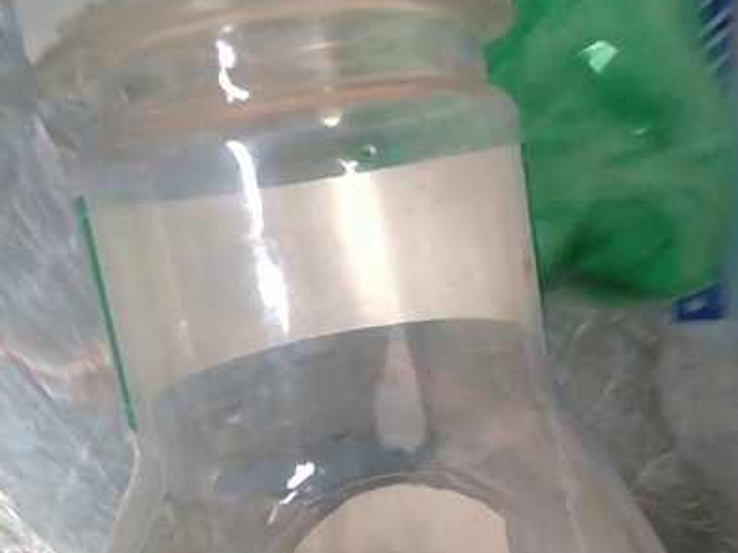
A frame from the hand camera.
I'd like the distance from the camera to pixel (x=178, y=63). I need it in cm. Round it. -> approx. 8 centimeters
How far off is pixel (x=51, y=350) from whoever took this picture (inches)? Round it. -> approx. 6 inches
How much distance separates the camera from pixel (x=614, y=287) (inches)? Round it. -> approx. 6 inches
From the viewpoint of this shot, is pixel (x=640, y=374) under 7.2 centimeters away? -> no
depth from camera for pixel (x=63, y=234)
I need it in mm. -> approx. 142 millimeters
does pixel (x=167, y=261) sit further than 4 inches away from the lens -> no
